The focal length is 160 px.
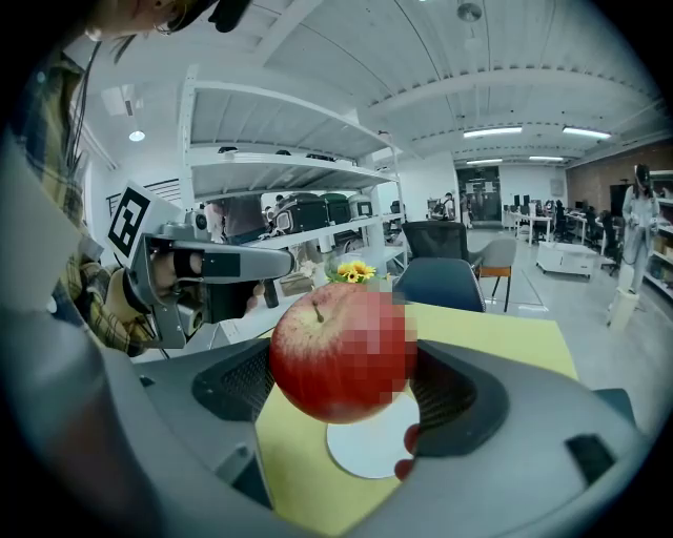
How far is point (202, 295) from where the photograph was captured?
0.141m

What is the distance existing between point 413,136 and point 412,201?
2319mm

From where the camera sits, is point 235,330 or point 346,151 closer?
point 235,330

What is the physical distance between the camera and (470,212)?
14.803ft

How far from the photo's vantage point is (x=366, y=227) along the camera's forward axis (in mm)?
2309

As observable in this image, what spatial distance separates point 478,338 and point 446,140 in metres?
5.122

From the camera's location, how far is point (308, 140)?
1.259 m

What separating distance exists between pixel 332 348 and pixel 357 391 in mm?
21

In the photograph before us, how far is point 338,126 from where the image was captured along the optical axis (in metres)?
1.077

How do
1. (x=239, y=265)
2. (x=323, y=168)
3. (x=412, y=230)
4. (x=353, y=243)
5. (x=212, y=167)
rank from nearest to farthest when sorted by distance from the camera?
(x=239, y=265) < (x=212, y=167) < (x=323, y=168) < (x=412, y=230) < (x=353, y=243)

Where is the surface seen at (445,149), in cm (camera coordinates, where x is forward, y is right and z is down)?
(378.1, 324.1, -354.9)

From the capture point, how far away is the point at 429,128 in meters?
2.693

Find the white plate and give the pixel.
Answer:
[364,446]

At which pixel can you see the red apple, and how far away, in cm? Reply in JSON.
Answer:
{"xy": [337, 353], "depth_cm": 6.0}

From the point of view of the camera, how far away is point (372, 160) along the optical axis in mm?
2025

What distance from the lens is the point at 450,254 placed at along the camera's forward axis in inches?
38.20

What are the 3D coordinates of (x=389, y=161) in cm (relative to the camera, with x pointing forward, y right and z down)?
(455.8, 158.7, -335.2)

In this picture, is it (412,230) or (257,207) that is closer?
(412,230)

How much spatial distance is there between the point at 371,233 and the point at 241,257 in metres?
2.268
